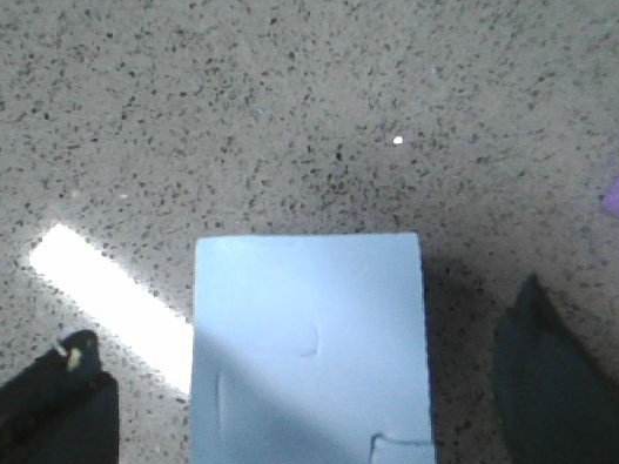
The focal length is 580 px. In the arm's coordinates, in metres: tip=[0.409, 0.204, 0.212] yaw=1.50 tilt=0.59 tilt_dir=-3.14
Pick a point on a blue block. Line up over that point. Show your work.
Blue block: at (310, 376)
Where the gripper would land: (308, 362)
Error right in the image ≈ 0.000 m
Error up in the image ≈ -0.003 m
Image right, in the arm's axes = (cos(yaw), sin(yaw)) = (cos(1.50), sin(1.50)) = (0.071, 0.997)
Image up, in the arm's axes = (-sin(yaw), cos(yaw)) = (-0.997, 0.071)
Move = error right × image right + error up × image up = 0.000 × (0.071, 0.997) + (-0.003) × (-0.997, 0.071) = (0.003, 0.000) m
Target = tip + move = (0.409, 0.204) + (0.003, 0.000) = (0.412, 0.204) m
Length of the move = √(0.003² + 0.000²) = 0.003 m
Lined up before moving (within 0.02 m)? 0.003 < 0.02, so yes
